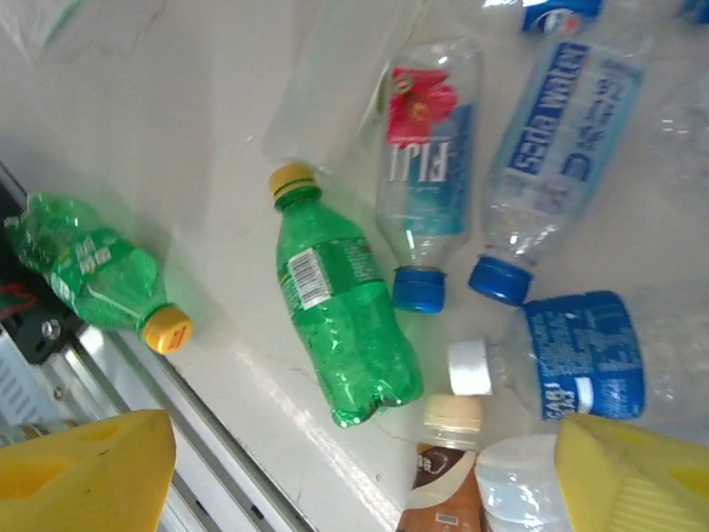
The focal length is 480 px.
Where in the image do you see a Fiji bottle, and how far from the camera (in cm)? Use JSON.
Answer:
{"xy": [428, 173], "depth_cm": 26.4}

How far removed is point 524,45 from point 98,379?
0.391 metres

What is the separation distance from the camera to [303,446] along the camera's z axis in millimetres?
310

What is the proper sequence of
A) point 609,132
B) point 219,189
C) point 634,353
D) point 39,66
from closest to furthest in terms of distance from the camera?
point 634,353, point 609,132, point 219,189, point 39,66

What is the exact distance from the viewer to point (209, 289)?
35.1 cm

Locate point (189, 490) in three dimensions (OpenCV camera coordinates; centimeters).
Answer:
(-11.4, 15.5, 32.9)

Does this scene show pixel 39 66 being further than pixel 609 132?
Yes

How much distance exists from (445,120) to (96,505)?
24.6cm

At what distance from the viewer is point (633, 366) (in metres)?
0.212

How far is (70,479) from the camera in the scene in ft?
0.215

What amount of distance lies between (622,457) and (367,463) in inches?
9.66

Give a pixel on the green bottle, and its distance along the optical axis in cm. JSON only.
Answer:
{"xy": [343, 325], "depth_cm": 25.7}

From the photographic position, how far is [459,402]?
0.856 ft

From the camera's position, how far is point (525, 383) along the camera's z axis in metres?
0.232

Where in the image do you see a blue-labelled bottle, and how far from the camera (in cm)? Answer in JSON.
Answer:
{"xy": [561, 131], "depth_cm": 24.4}

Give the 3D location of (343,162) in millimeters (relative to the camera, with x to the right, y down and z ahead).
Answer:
(-7, -64, 294)

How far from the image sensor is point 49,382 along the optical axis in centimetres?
37.7

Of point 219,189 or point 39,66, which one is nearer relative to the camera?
point 219,189

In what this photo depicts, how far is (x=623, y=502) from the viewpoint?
0.071 meters

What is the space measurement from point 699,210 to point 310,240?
0.730ft

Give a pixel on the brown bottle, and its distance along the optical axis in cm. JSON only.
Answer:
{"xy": [440, 507], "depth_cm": 24.3}
